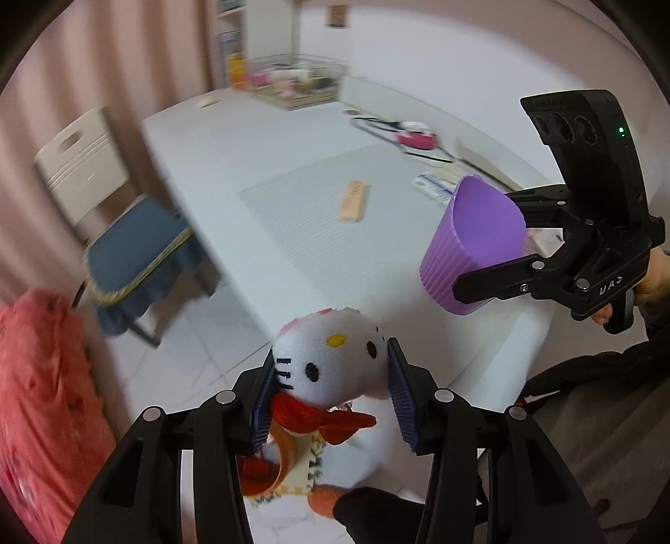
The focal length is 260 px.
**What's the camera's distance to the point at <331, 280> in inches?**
~12.3in.

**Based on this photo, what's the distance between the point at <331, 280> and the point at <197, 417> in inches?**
~10.0in.

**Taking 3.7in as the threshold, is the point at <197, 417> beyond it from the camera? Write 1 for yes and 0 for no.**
0

